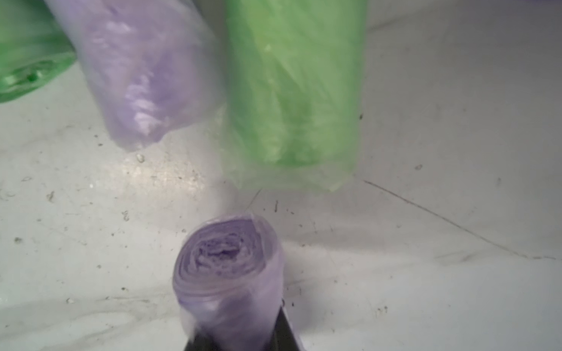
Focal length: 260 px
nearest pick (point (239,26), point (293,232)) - point (239,26)
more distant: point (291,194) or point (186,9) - point (291,194)
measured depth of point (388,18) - 3.6 inches
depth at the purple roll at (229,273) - 2.8 inches
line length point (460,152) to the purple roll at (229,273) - 3.9 inches
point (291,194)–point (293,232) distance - 0.7 inches
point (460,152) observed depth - 4.4 inches
